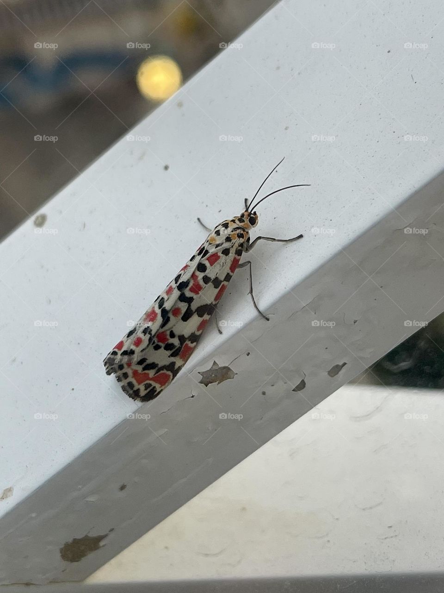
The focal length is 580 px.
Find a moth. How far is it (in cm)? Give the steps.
Pixel: (186, 306)
Edge pixels: (124, 392), (282, 159)
Apparent span = √((282 − 124)² + (392 − 159)²) = 282 px
True span ≈ 2.5 cm
Distance from the camera = focal length × true span / apparent span = 580 × 2.5 / 282 = 5.1 cm
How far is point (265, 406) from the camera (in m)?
0.06
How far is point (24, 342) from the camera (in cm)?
5.5
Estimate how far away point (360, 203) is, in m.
0.05
